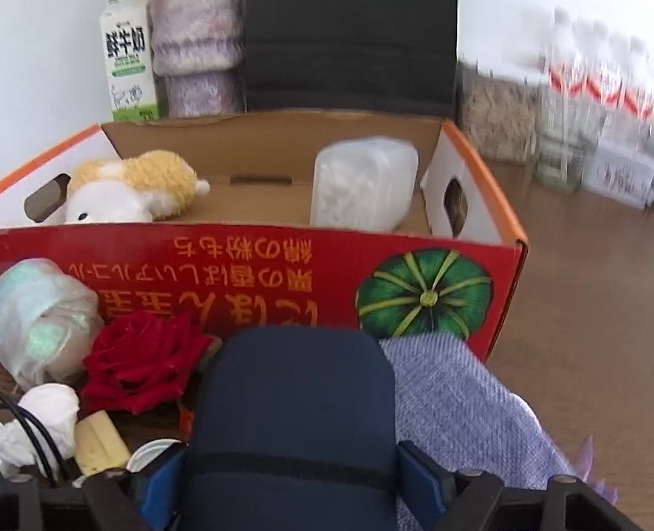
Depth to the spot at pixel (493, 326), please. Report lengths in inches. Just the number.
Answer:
7.4
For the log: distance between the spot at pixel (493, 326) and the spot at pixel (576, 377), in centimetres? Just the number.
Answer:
6.7
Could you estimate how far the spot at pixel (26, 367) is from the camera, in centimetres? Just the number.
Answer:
14.7
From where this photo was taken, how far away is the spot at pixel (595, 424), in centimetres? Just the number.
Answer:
17.5
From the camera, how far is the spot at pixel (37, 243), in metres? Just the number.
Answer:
0.183
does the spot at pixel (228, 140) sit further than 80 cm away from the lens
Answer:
Nope.
